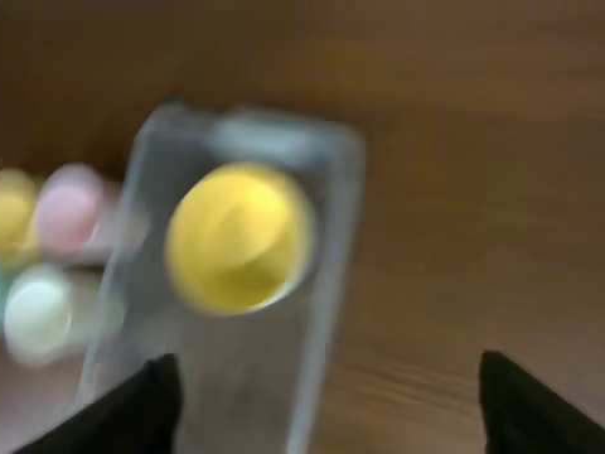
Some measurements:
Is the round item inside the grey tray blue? No, the round item inside the grey tray is yellow.
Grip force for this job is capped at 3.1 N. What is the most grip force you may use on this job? 3.1 N
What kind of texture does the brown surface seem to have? Faint, wood-like streaks
Depth estimate for the container seen at <328, 240>, please. Measure in millimeters. 393
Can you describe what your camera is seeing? It's a blurry view of a grey tray holding a round yellow cup-like item on a brown surface, with pink, yellow and whitish objects to the left and dark gripper fingers at the bottom.
